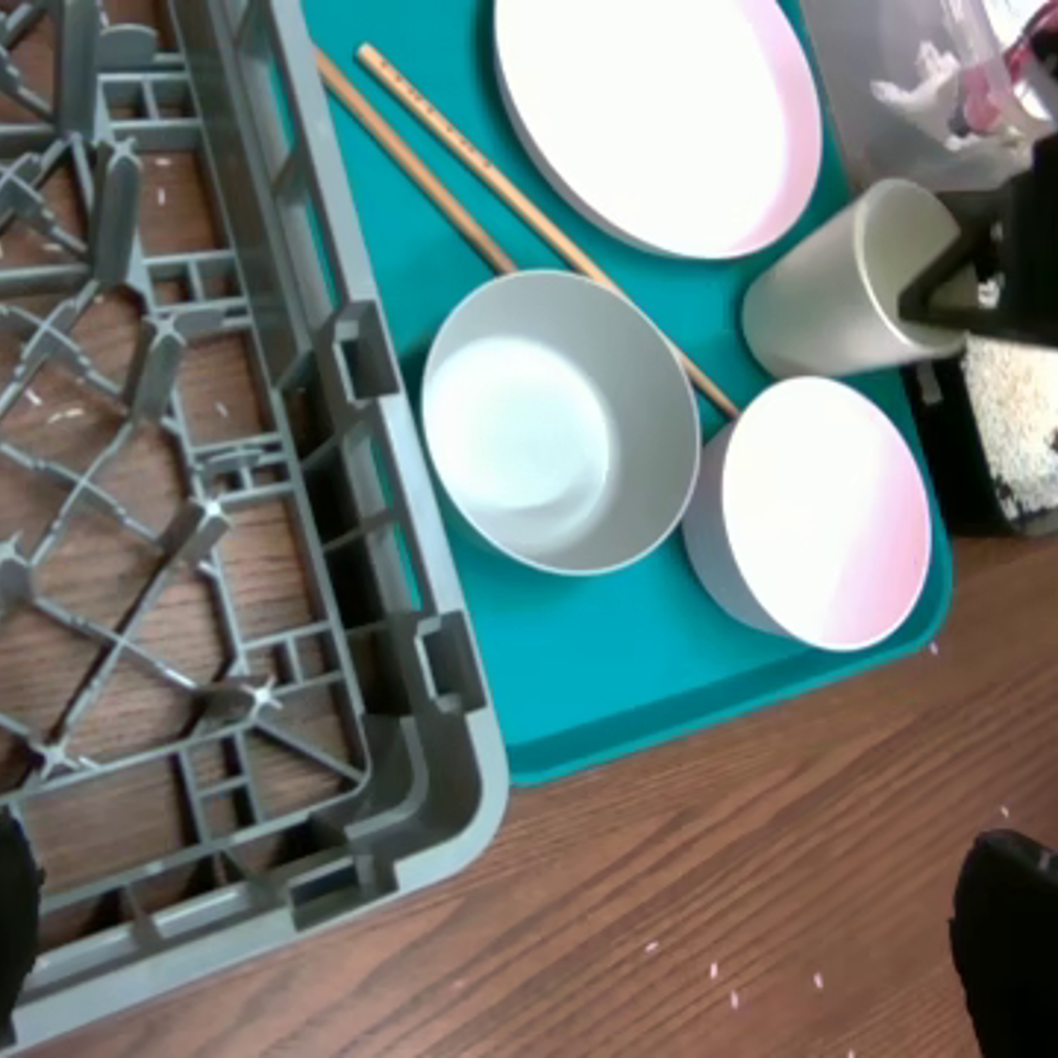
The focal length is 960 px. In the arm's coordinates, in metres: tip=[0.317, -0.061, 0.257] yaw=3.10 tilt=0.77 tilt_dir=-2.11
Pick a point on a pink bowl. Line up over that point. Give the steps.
Pink bowl: at (809, 509)
Spot straight below the gripper: (171, 765)
Offset right in the picture ≈ 0.283 m
Offset up in the picture ≈ 0.117 m
Picture right, in the arm's axes = (cos(yaw), sin(yaw)) = (cos(3.10), sin(3.10)) = (-0.999, 0.042)
Picture up, in the arm's axes = (-sin(yaw), cos(yaw)) = (-0.042, -0.999)
Move = offset right × picture right + offset up × picture up = 0.283 × (-0.999, 0.042) + 0.117 × (-0.042, -0.999) = (-0.288, -0.105) m
Goal = tip + move = (0.317, -0.061) + (-0.288, -0.105) = (0.029, -0.166) m
Length of the move = √((-0.288)² + (-0.105)²) = 0.307 m
Lined up to begin with (within 0.02 m)? 0.307 ≥ 0.02, so no
